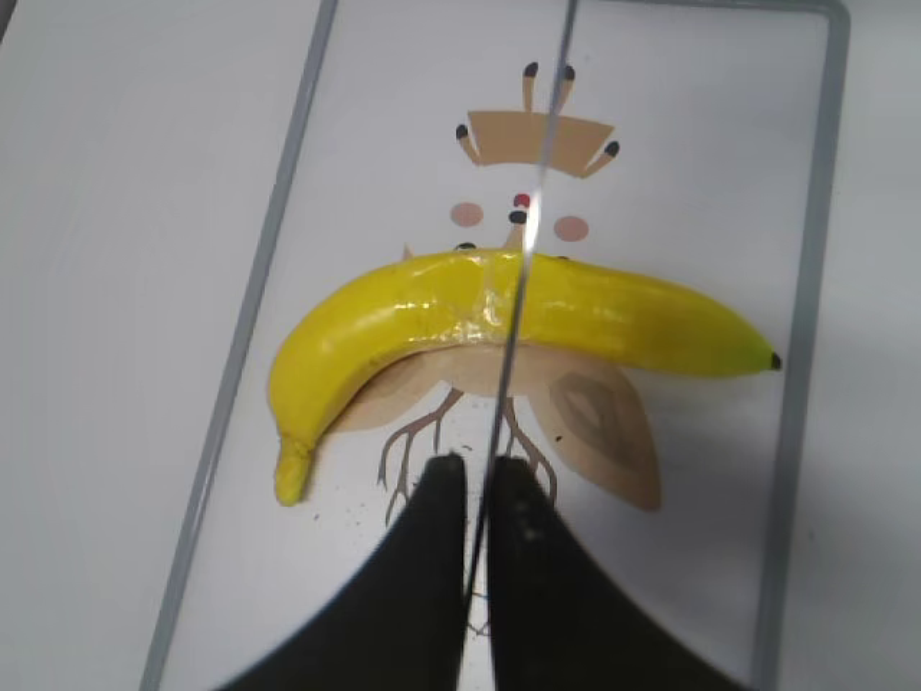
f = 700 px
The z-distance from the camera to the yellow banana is 0.26 meters.
